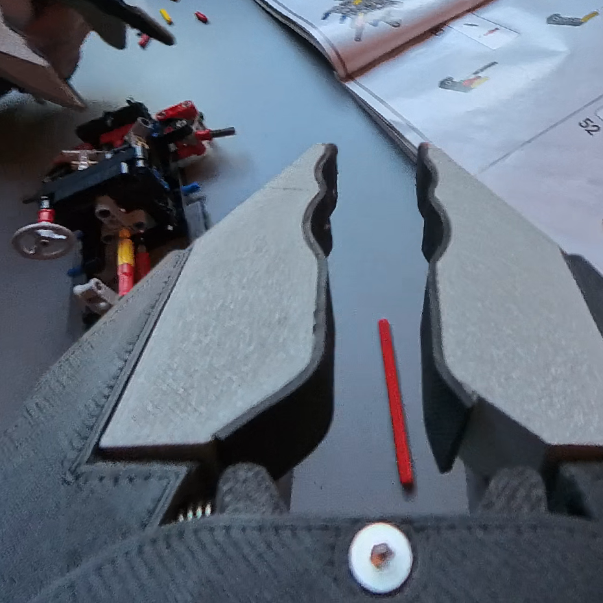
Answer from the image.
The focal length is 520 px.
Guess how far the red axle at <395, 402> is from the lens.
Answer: 208 mm.
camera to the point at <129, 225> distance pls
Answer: 273 mm.
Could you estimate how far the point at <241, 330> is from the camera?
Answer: 83 mm.
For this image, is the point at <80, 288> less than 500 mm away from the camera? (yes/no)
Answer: Yes.
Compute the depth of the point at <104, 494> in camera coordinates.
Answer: 68 mm.
